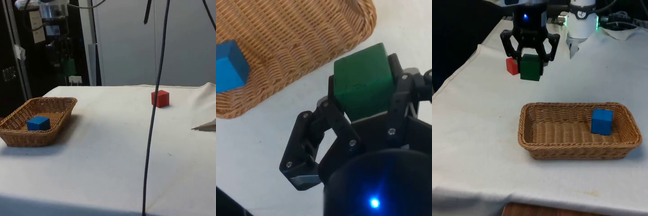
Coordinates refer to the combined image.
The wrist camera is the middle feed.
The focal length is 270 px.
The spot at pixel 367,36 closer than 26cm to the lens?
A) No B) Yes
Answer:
A) No
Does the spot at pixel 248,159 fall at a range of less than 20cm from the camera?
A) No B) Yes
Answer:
A) No
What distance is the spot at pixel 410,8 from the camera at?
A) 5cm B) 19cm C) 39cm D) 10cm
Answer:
C) 39cm
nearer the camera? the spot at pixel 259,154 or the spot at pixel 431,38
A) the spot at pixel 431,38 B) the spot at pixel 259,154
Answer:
A) the spot at pixel 431,38
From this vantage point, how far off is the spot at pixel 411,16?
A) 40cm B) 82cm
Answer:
A) 40cm
